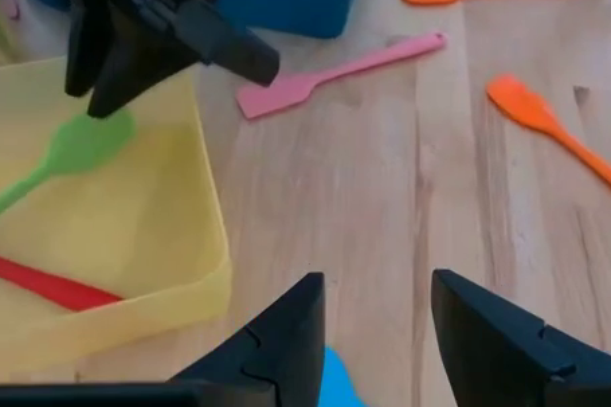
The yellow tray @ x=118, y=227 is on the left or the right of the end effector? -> left
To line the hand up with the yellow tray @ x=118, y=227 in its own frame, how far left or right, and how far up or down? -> 0.157 m to the left; 0.056 m down
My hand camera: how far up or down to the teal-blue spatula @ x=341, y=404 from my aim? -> 0.126 m down
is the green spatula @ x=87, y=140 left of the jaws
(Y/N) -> Y
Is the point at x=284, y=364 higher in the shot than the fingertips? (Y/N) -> N
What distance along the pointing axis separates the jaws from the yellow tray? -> 0.174 m
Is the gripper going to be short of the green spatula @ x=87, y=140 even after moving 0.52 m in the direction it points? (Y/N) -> N
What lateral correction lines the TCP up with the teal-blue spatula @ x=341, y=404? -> 0.007 m to the left
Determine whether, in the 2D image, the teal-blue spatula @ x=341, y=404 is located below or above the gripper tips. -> below
